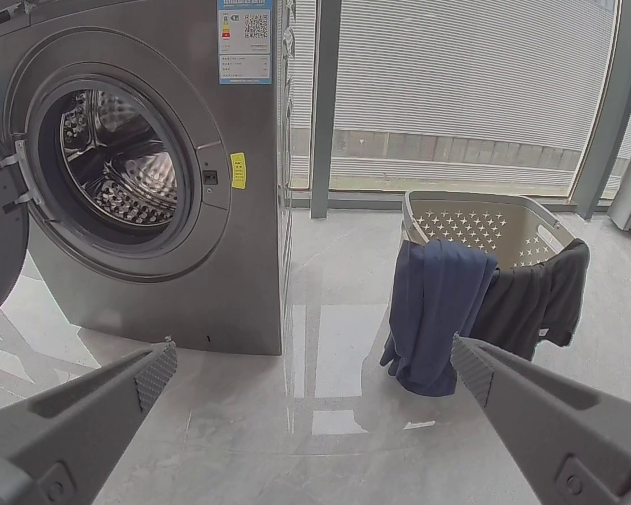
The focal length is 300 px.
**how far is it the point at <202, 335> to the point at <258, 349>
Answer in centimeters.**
approx 13.0cm

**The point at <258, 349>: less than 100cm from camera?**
Yes.

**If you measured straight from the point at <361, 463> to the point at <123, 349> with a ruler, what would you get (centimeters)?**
~60.6cm

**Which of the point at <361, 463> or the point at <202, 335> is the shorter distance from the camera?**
The point at <361, 463>, by the look of it.

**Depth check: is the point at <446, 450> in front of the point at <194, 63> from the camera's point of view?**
No.

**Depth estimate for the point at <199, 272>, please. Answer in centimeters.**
Roughly 51.9cm.

